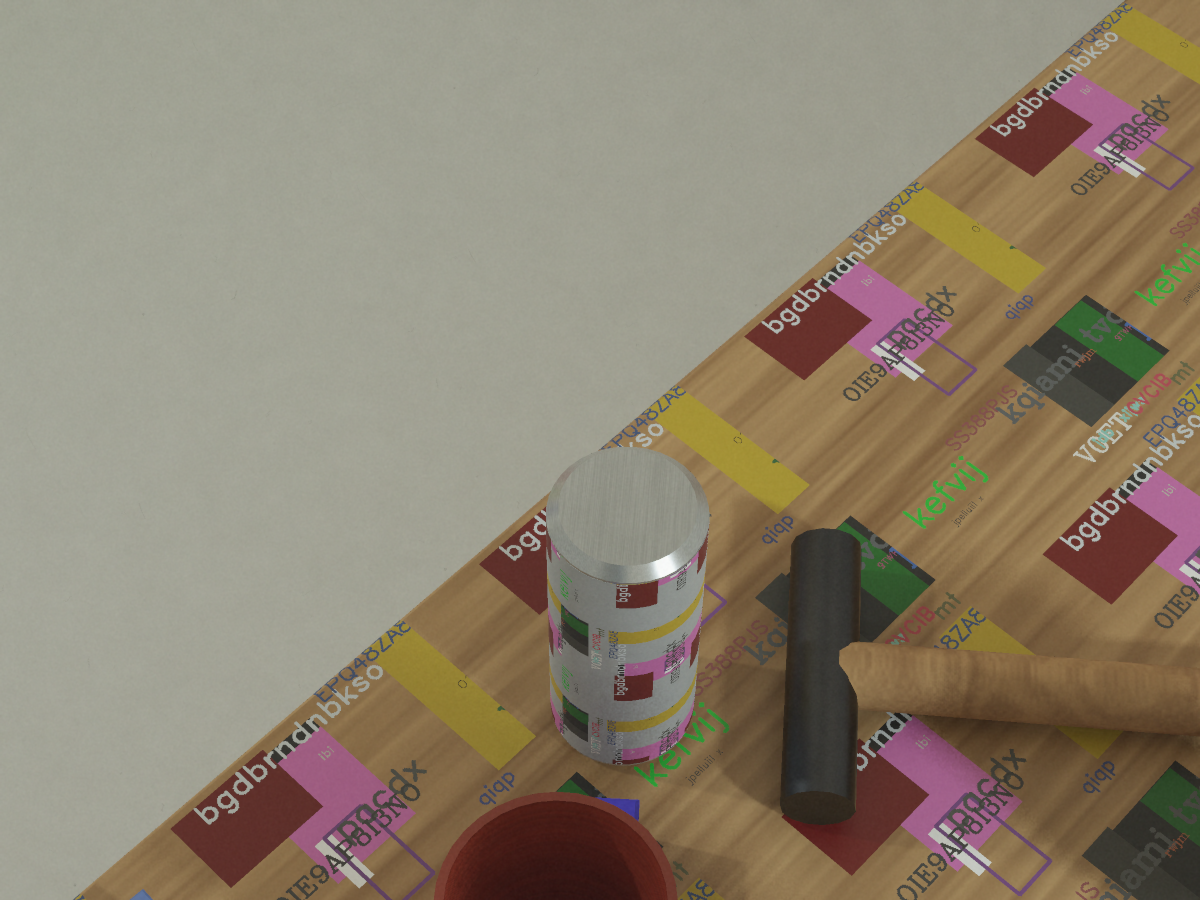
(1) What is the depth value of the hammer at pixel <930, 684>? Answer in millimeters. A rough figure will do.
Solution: Its depth is about 806 mm.
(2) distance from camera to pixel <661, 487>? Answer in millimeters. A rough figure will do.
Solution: About 721 mm.
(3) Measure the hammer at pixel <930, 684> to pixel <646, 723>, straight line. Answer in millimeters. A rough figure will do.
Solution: Around 106 mm.
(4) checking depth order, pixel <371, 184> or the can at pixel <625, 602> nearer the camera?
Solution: The can at pixel <625, 602> sits closer.
